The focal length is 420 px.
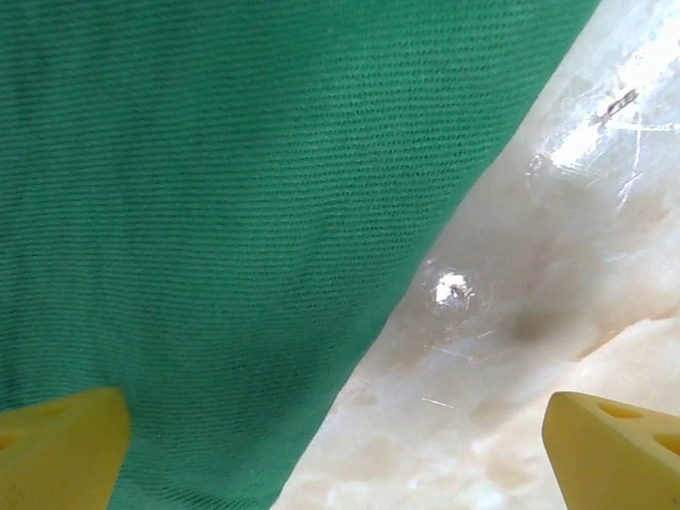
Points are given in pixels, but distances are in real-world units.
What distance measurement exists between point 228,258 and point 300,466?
0.086 metres

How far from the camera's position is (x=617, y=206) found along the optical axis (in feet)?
0.294

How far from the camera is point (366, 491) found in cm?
14.3

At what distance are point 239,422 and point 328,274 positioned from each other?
5.0cm

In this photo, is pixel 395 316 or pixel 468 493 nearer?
pixel 395 316

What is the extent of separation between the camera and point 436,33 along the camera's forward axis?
0.072m

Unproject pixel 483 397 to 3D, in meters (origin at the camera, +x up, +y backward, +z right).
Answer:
(-0.040, -0.118, 0.043)

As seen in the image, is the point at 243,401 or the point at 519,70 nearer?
the point at 519,70

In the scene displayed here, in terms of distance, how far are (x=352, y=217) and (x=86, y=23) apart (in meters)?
0.066

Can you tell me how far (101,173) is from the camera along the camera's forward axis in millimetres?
95

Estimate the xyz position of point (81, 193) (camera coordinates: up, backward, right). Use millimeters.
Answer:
(15, -97, -59)

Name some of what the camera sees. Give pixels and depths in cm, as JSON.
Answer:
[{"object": "pants", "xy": [214, 213], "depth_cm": 9.1}]

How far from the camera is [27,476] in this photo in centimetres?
6.5

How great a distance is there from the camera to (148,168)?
0.091m

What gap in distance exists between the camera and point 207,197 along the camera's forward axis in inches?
3.54

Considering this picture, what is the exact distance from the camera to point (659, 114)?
3.18 inches

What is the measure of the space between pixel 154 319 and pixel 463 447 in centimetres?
9.8

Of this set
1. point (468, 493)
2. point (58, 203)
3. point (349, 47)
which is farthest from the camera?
point (468, 493)
